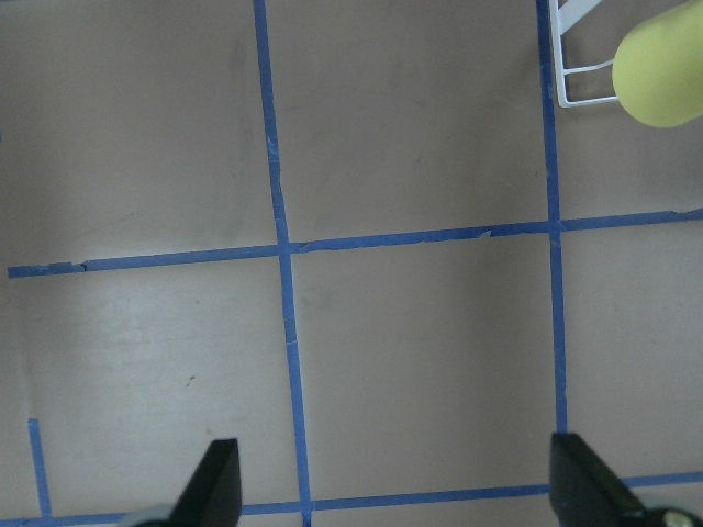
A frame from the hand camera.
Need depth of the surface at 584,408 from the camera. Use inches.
About 18.2 in.

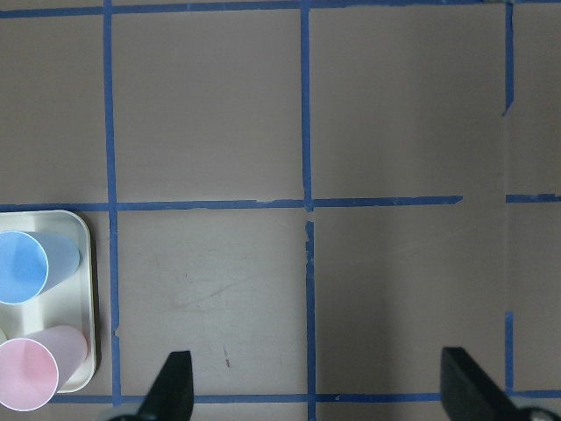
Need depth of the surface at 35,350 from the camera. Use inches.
About 18.7 in.

